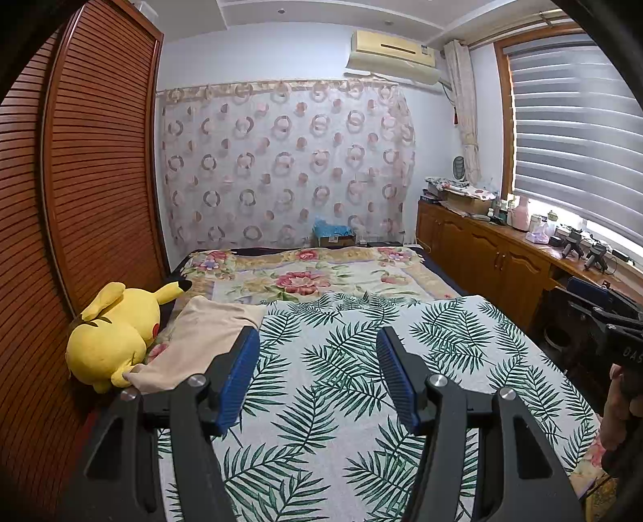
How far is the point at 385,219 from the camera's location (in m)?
2.239

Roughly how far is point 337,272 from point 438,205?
1.284m

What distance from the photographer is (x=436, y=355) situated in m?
0.365

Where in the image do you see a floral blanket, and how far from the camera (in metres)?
(314, 278), 1.235 metres

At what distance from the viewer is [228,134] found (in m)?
1.772

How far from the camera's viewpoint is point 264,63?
5.202 feet

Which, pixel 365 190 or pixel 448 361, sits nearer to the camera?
pixel 448 361

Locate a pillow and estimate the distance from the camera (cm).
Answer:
[200,343], 32.3 cm

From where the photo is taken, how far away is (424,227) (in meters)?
2.229

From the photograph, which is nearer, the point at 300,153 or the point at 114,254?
the point at 114,254

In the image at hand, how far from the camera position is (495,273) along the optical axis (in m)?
1.342

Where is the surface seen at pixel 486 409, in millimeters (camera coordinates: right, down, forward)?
(57, 50, 60)

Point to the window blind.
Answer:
(577, 128)

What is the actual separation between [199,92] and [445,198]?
2.278 metres

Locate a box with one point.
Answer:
(336, 240)

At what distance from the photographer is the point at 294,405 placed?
11.32 inches

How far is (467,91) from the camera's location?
1.546 metres

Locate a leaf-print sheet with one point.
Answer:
(342, 387)

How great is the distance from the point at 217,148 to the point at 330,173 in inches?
38.97

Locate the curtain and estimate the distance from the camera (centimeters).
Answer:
(281,169), 197.3 centimeters

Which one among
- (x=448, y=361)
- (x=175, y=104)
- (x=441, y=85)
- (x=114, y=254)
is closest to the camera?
(x=448, y=361)

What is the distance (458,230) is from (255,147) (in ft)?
5.777

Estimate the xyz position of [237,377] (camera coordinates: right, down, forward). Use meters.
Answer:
(-0.032, 0.043, 0.082)
